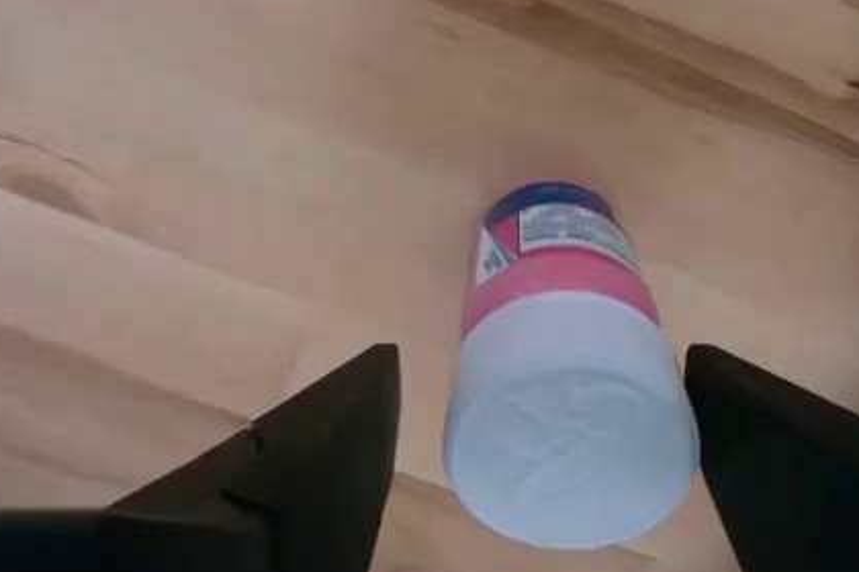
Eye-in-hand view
How far does the white cap at (569, 419) lie from the point of view of this shot? Spell it out. -> Nine centimetres.
Does the width of the white cap at (569, 419) exceed 8 centimetres? -> No.
How much distance separates the camera from the small pink bottle at (557, 366)? Spell it out. -> Nine centimetres.
